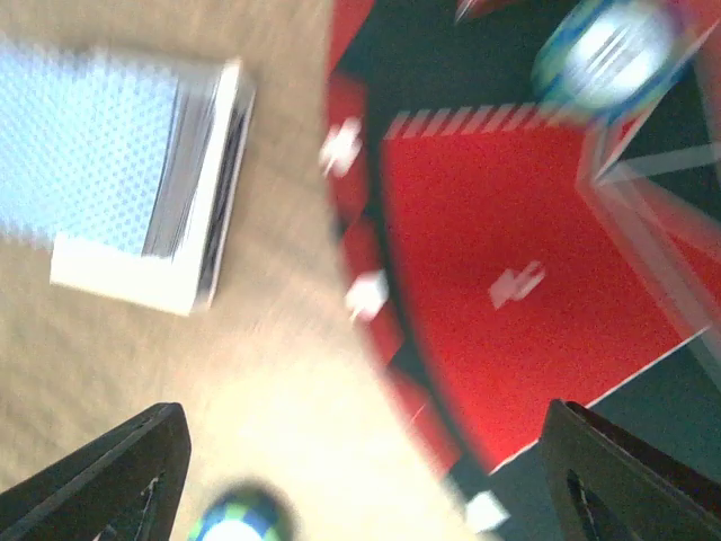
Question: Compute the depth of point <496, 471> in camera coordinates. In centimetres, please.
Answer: I'd say 16.7 centimetres.

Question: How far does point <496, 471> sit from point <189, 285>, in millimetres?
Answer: That's roughly 138 millimetres.

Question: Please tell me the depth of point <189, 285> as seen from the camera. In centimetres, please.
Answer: Looks like 16.9 centimetres.

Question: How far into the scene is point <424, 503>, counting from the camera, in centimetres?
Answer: Looks like 17.4 centimetres.

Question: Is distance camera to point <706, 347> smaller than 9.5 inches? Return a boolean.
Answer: true

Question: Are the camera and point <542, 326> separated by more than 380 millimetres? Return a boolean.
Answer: false

